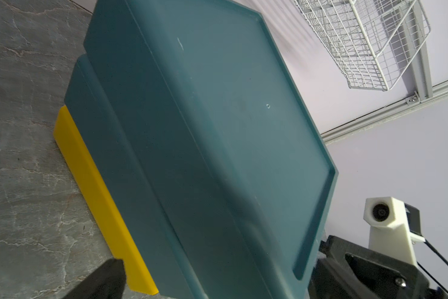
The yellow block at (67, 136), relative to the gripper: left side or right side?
Left

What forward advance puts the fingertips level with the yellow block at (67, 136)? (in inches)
5.4 inches

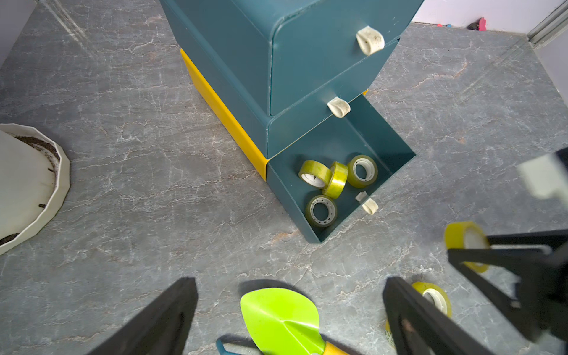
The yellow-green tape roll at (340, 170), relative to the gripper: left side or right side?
Right

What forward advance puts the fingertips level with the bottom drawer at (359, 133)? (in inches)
10.9 inches

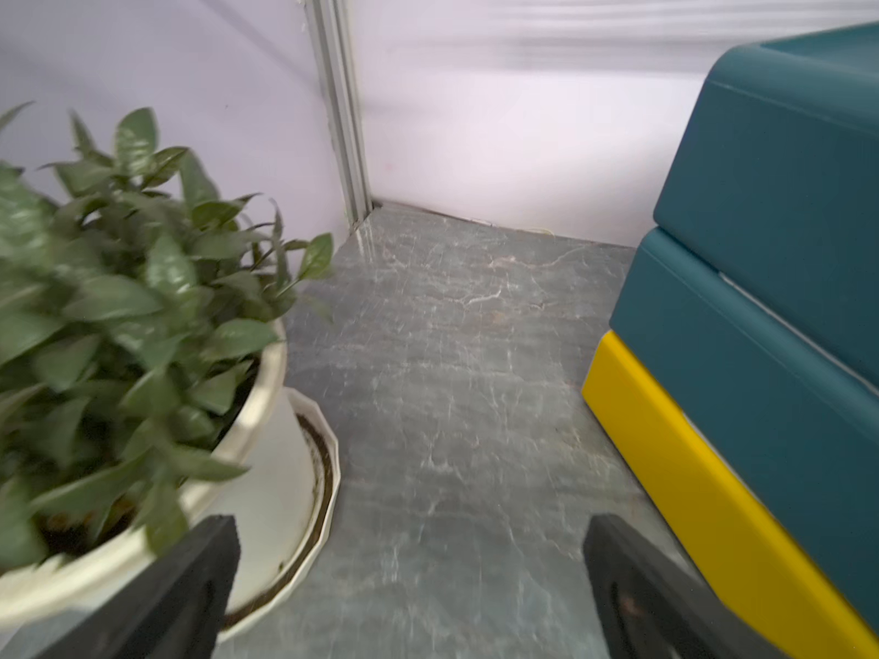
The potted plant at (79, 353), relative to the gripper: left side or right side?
Left

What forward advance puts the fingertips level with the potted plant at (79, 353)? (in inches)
1.3 inches

